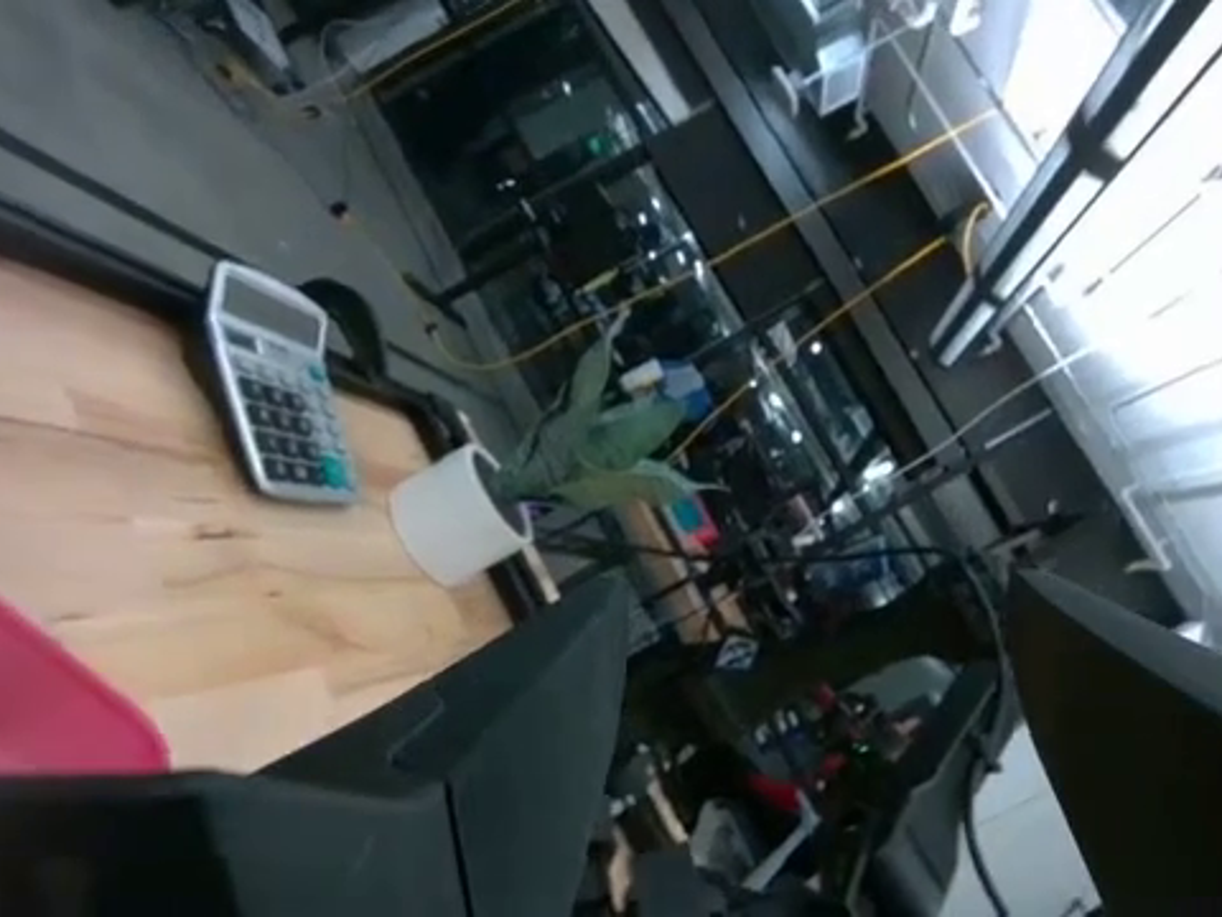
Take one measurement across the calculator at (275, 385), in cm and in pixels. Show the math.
Real size ~ 15.2 cm
Edge pixels: (255, 272), (296, 500)
Apparent size = sqrt((296 - 255)**2 + (500 - 272)**2) = 232 px
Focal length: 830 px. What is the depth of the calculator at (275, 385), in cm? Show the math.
Depth = focal length * real size / apparent size = 830 * 15.2 / 232 = 54.4 cm
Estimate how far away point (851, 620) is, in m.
0.690
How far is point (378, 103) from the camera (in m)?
4.944
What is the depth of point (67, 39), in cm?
255.5
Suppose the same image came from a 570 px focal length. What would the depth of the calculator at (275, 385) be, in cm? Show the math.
Depth = focal length * real size / apparent size = 570 * 15.2 / 232 = 37.3 cm
